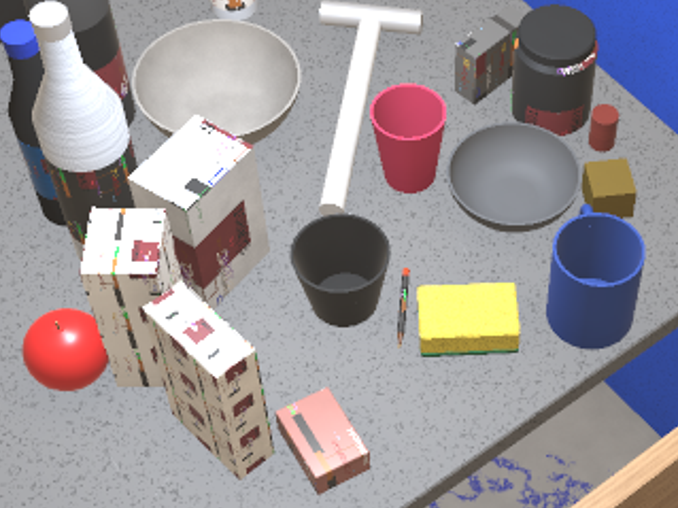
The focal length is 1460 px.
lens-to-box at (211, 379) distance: 119 cm.
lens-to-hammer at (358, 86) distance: 157 cm.
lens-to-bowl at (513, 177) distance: 151 cm.
